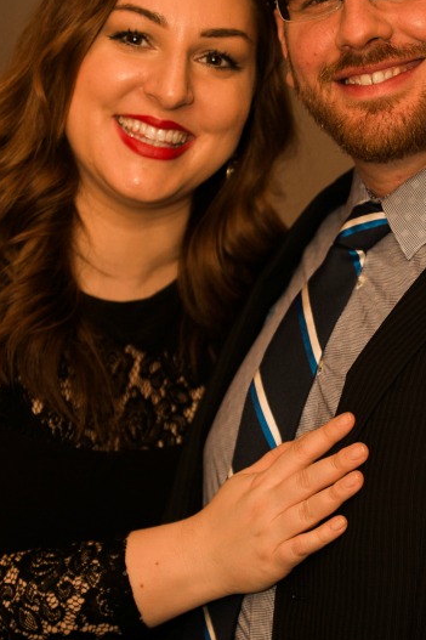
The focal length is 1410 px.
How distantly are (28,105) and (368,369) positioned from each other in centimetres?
78

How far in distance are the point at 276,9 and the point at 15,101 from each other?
0.43 meters

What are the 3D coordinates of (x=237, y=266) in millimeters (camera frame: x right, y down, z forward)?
(38, -83, 2185)

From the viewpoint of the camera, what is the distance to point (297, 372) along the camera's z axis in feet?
5.72

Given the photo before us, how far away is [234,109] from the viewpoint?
6.76 feet

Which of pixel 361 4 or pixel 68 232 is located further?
pixel 68 232

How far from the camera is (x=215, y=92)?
6.67 ft

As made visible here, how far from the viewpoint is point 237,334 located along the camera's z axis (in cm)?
190

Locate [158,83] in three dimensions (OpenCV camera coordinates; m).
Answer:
(-0.08, -0.33, 1.98)

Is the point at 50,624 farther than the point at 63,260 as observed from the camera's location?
No

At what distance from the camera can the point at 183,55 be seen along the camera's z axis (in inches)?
78.3

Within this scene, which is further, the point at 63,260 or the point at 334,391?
the point at 63,260

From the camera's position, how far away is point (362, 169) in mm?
1798

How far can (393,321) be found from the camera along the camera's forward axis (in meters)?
1.57

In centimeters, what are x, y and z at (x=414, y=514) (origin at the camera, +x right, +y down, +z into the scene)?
(22, 21, 151)

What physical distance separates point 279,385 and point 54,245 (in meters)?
0.48

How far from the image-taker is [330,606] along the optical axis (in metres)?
1.55

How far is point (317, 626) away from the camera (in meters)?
1.56

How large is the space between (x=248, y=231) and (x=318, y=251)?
0.95 ft

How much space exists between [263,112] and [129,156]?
0.29m

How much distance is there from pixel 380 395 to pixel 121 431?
1.89 feet
